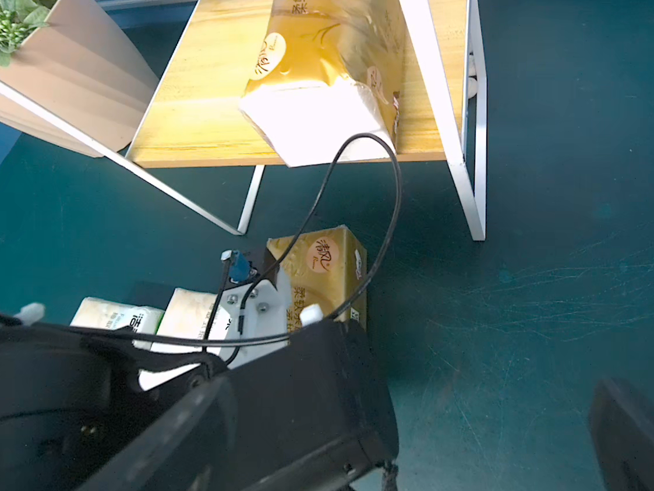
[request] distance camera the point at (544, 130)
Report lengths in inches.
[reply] Estimated at 15.7 in.
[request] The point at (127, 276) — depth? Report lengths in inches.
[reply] The depth is 21.9 in.
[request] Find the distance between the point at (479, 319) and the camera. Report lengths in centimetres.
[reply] Maybe 36.8 cm.
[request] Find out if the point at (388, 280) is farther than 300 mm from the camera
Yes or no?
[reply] yes
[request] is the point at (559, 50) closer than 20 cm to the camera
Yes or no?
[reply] no
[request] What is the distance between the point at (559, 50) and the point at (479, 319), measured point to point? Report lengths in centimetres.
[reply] 33.3 cm
